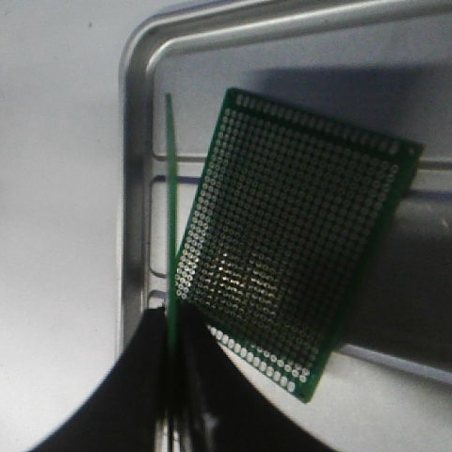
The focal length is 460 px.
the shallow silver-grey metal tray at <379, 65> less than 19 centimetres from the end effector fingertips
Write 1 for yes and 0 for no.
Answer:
1
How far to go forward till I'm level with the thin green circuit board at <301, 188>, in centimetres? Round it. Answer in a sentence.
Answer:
The thin green circuit board at <301, 188> lies ahead of the gripper tips, along the gripper axis, by 3 centimetres.
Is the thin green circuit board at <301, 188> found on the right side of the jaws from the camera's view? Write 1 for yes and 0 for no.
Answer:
1
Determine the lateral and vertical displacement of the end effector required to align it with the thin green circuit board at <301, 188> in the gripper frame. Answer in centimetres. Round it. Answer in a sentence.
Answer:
In the gripper's own frame, pointing the fingers straight at the thin green circuit board at <301, 188> calls for a shift of 4 centimetres right and 3 centimetres up.
